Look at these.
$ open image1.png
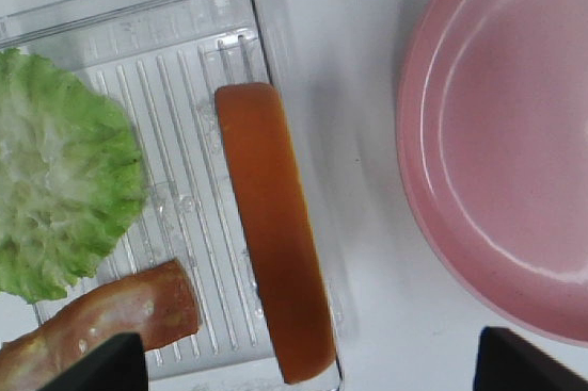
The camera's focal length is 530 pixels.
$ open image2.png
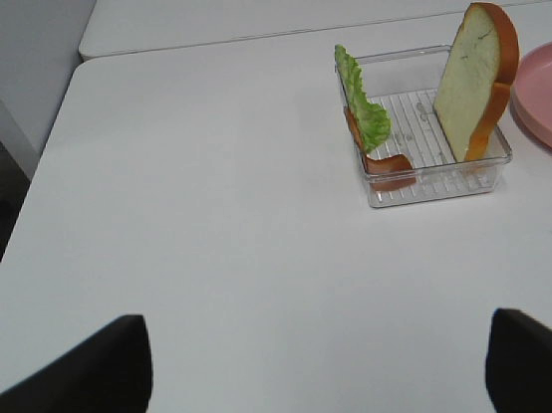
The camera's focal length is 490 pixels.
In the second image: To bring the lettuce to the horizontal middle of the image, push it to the left.
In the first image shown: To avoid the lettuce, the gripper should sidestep right.
